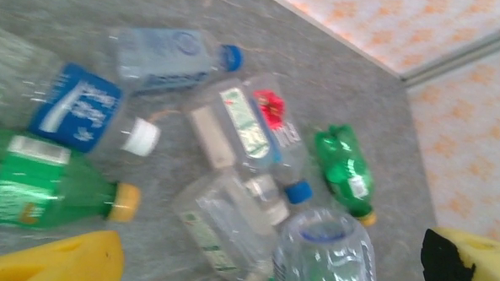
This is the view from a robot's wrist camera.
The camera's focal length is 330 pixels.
Of the white-capped bottle at pixel (53, 99) and the green bottle at pixel (343, 164), the one with less distance to the fingertips is the white-capped bottle.
Relative to my fingers, the yellow cap at pixel (128, 194) is on my left.
The forward distance from the fingertips along the gripper's pointing direction to the yellow cap at pixel (128, 194) is 13.8 cm.
